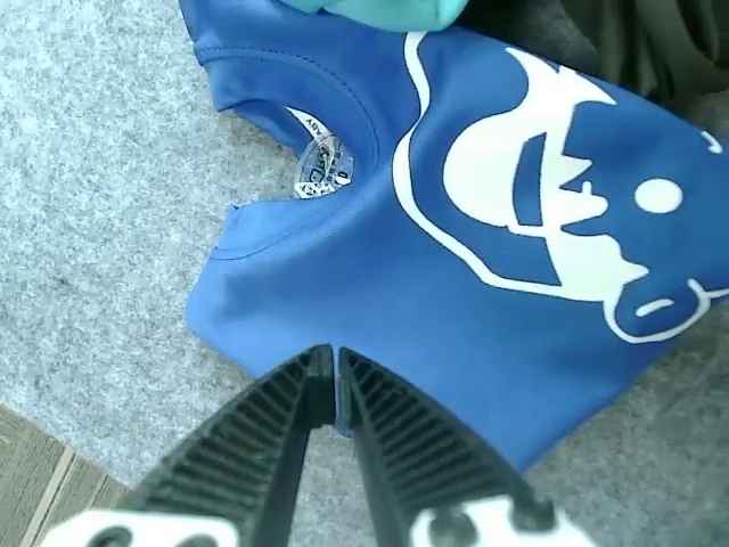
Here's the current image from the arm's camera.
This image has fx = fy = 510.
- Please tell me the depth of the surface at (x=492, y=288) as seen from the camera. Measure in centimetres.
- 17.8 centimeters.
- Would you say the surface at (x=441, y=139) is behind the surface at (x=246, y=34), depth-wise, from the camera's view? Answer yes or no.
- No.
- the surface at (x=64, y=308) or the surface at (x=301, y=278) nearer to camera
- The surface at (x=301, y=278).
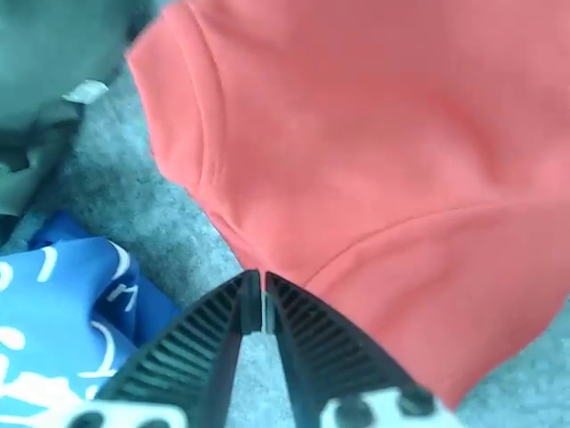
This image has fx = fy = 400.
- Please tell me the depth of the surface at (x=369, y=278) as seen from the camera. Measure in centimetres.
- 17.3 centimeters.
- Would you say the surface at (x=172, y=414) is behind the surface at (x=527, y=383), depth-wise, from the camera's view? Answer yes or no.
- No.
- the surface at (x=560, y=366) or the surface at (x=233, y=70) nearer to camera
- The surface at (x=233, y=70).
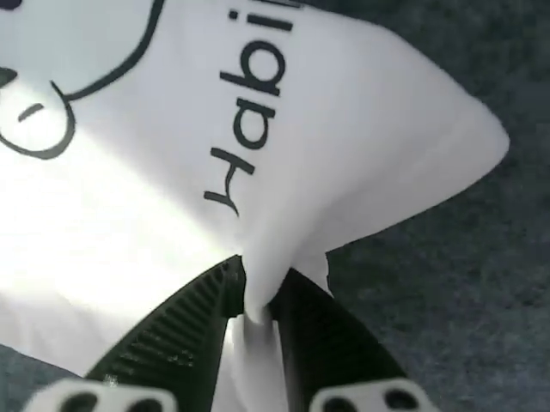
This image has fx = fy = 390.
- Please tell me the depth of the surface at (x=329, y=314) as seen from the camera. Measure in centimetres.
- 10.7 centimeters.
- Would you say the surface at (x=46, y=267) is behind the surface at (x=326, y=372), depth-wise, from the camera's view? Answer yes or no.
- Yes.
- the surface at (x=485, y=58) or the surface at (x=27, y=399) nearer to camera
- The surface at (x=485, y=58).
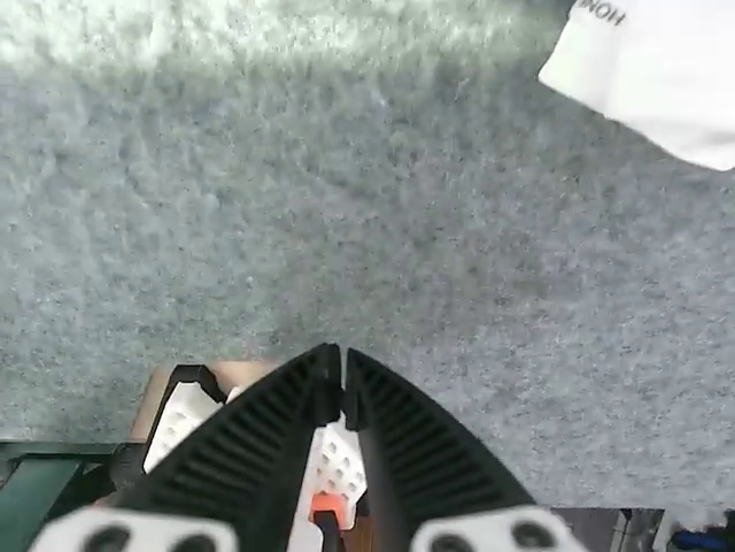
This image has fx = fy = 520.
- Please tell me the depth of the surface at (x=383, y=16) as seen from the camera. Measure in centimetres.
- 15.8 centimeters.
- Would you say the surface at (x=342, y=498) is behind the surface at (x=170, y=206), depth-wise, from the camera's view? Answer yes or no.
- Yes.
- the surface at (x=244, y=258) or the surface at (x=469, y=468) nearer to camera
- The surface at (x=469, y=468).
